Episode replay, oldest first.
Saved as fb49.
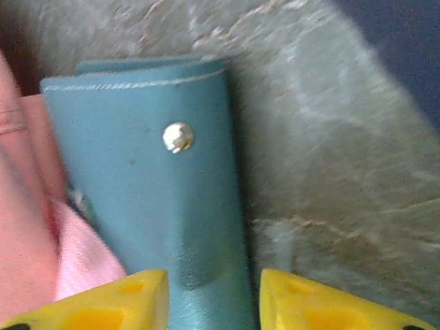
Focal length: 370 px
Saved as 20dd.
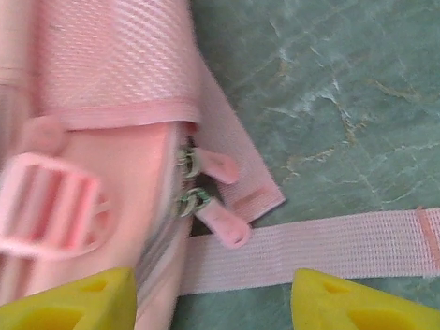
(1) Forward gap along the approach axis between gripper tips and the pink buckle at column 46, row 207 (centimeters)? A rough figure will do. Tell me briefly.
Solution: Close to 4 centimetres.
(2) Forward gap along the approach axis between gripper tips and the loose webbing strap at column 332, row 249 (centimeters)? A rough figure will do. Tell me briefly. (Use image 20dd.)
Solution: Approx. 5 centimetres.
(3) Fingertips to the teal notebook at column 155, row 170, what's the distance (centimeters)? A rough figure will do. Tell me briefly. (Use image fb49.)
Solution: Something like 3 centimetres.
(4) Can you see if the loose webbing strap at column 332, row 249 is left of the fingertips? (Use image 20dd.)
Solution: No
